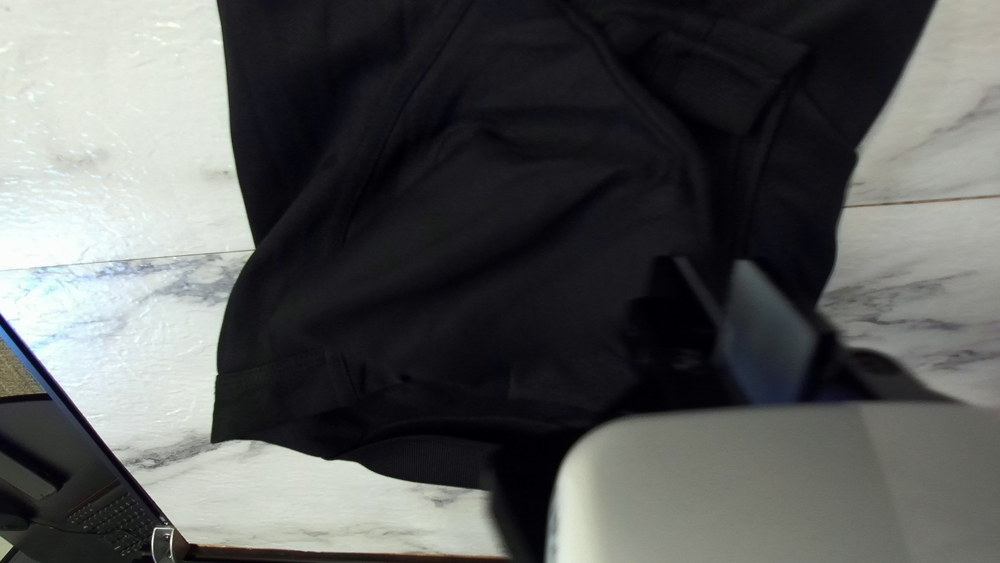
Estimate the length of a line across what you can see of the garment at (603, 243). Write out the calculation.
Actual size ≈ 24.3 cm
Edge pixels: (255, 243), (833, 243)
Size in the image = 833 - 255 = 578 px
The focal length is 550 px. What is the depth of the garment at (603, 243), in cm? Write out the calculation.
Distance from the camera = focal length * actual size / size in the image = 550 * 24.3 / 578 = 23.1 cm
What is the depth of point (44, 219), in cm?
27.3
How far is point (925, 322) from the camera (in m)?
0.25
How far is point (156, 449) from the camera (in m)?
0.38
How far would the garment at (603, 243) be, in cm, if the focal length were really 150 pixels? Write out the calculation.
Distance from the camera = focal length * actual size / size in the image = 150 * 24.3 / 578 = 6.3 cm
